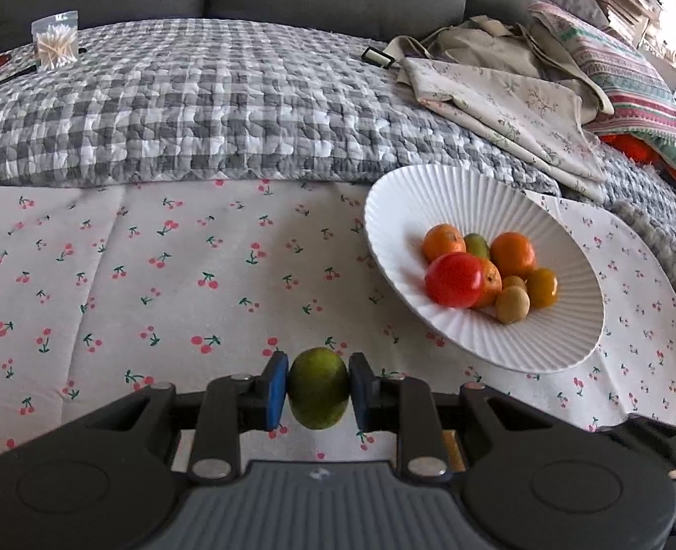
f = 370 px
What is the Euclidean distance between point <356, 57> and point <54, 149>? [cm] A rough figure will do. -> distance from point <356, 57> to point <54, 149> is roughly 46 cm
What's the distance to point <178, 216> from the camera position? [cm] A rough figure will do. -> The picture puts point <178, 216> at a depth of 28 cm.
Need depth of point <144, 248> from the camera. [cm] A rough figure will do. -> Point <144, 248> sits 25 cm from the camera.
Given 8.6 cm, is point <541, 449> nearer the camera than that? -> Yes.
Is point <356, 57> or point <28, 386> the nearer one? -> Measured from the camera, the closer of point <356, 57> and point <28, 386> is point <28, 386>.
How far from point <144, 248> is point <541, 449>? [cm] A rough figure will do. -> The 3D distance between point <541, 449> and point <144, 248> comes to 27 cm.
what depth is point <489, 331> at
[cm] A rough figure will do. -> The picture puts point <489, 331> at a depth of 23 cm.
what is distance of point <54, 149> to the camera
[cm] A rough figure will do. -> Point <54, 149> sits 25 cm from the camera.
